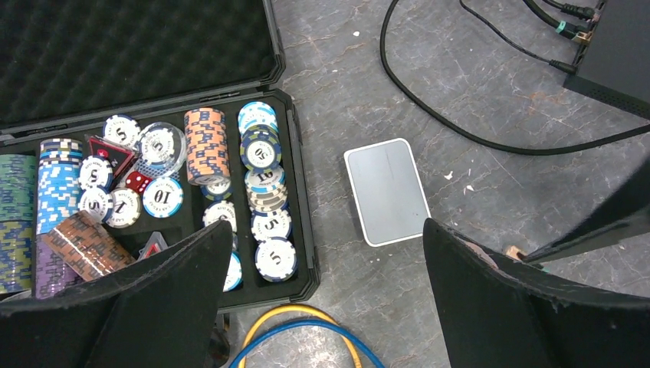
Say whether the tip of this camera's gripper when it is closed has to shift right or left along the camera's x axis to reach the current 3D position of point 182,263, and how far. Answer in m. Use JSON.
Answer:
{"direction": "left", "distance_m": 0.042}

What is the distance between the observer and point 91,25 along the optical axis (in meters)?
0.32

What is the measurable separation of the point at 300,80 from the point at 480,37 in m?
0.22

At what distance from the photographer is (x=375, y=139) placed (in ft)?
1.23

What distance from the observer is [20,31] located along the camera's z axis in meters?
0.32

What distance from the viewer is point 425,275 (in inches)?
13.46

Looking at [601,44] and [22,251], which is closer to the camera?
[22,251]

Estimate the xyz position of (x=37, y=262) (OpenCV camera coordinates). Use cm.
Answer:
(-27.1, 7.2, 30.4)

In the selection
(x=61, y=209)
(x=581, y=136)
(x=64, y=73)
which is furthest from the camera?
(x=581, y=136)

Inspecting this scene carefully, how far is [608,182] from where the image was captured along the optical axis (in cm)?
34.6

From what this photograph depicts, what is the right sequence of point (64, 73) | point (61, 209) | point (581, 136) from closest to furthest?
point (61, 209)
point (64, 73)
point (581, 136)

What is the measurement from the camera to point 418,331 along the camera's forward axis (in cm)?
33.2

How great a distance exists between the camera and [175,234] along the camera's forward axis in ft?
1.06

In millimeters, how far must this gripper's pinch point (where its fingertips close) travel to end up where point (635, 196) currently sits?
162

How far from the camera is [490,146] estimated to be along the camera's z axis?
0.36 metres

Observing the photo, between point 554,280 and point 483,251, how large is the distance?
23mm

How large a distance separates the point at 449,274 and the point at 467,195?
10.34 inches

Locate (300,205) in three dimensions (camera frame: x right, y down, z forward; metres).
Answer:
(-0.029, 0.019, 0.316)

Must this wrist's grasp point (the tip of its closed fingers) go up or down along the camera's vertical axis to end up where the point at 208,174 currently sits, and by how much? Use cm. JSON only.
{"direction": "up", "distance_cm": 2.8}

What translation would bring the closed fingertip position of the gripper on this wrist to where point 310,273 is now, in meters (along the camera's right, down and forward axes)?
(-0.017, 0.062, 0.154)

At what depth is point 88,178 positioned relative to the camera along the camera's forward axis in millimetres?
325

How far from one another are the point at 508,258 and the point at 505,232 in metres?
0.28

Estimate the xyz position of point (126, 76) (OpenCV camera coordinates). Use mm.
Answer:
(-210, -112, 338)

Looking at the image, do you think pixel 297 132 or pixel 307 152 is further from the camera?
pixel 307 152

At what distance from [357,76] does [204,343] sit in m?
0.34

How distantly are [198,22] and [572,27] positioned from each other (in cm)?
39.9

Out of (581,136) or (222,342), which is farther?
(581,136)
